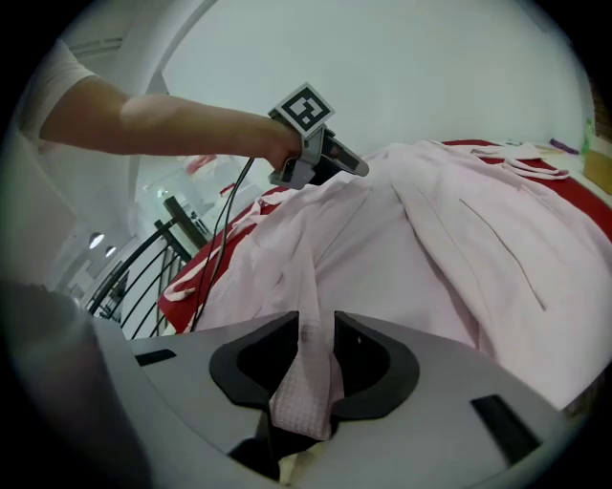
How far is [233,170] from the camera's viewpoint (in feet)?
2.33

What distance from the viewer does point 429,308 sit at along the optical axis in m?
0.08

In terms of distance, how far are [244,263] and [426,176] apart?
36.7 centimetres

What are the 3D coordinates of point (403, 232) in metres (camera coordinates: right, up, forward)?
(0.103, 0.012, 0.149)

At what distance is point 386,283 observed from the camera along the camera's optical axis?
114mm

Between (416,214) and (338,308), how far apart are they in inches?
5.95

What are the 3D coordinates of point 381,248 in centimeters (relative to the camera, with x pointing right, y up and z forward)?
(7.3, -0.6, 14.4)

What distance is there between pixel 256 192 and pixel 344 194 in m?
0.70

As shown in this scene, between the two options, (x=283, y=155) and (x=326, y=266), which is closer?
(x=326, y=266)

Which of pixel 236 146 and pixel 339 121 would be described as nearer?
pixel 236 146

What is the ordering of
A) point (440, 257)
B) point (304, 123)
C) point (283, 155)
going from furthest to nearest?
point (283, 155), point (304, 123), point (440, 257)

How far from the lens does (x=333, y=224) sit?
0.685 feet

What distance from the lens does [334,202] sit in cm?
25.7

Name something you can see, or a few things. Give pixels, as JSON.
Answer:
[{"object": "robe", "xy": [459, 249]}]

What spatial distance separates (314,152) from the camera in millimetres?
192

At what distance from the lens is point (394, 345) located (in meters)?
0.06

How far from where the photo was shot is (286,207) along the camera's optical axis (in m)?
0.31

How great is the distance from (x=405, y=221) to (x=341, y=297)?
12.4 centimetres
